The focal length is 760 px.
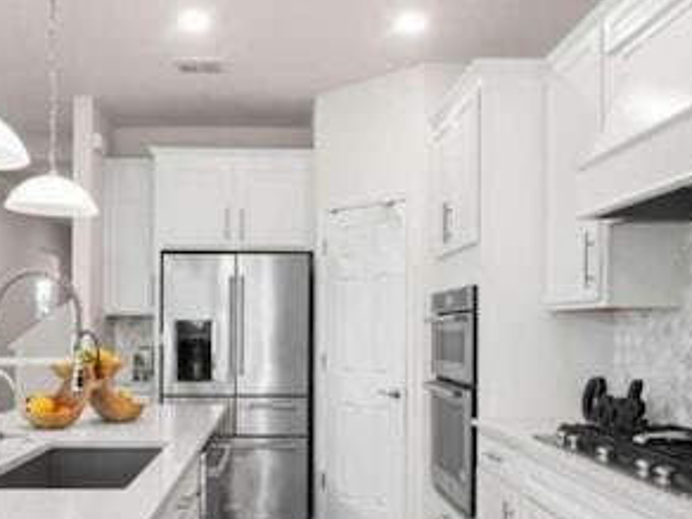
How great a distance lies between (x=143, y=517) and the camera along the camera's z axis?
133 centimetres

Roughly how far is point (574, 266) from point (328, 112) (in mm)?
2322

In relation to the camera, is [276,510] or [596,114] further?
[276,510]

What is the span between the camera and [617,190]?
2.31 meters

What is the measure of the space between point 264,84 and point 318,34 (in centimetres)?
81

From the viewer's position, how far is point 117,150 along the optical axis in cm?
570

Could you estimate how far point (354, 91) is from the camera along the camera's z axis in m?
4.75

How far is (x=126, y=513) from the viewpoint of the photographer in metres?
1.36

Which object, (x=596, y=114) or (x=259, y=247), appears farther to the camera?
(x=259, y=247)

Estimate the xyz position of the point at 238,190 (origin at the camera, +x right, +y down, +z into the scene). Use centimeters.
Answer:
(-72, -44, 498)

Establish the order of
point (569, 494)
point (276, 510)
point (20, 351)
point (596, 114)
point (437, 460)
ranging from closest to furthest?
point (569, 494)
point (596, 114)
point (437, 460)
point (276, 510)
point (20, 351)

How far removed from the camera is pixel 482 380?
3.19 m

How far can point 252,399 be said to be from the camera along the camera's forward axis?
4.59 m

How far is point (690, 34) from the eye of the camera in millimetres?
2158

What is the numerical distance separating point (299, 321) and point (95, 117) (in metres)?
1.93

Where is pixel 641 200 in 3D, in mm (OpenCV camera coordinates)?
(821, -157, 2212)

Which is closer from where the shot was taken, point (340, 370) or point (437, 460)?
point (437, 460)

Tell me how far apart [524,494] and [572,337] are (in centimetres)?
90

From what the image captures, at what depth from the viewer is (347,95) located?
4776 mm

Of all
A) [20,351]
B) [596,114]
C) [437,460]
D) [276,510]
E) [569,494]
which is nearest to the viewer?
[569,494]

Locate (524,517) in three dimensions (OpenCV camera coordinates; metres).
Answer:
(0.61, 0.90, 2.58)

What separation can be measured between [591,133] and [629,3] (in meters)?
0.49

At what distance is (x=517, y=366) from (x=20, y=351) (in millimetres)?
4190
